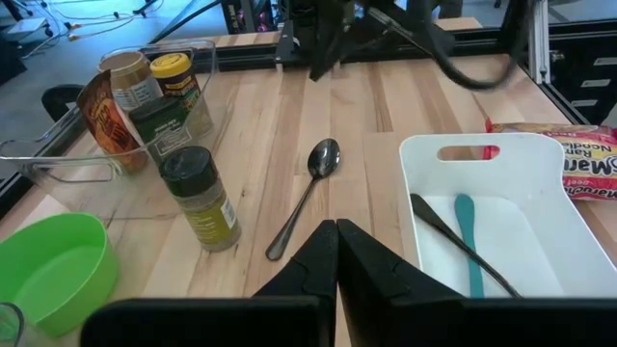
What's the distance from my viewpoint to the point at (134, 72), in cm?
About 39.5 cm.

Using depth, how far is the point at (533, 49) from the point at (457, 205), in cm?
35.0 cm or so.

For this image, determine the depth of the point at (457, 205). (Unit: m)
About 0.325 m from the camera.

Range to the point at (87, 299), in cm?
About 26.6 cm.

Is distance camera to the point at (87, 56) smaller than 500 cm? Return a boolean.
True

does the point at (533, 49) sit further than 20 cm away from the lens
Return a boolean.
True

